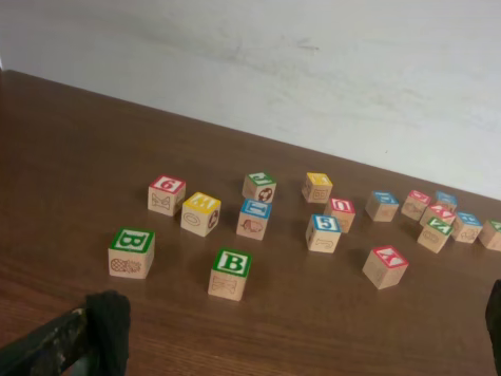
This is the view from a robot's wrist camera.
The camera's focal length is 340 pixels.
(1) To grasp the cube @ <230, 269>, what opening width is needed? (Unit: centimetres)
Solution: 2.9 centimetres
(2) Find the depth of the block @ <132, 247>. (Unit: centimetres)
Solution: 28.5 centimetres
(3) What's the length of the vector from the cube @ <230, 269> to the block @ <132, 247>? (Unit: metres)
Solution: 0.083 metres
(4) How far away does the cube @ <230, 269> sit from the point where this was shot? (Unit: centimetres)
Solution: 29.1 centimetres
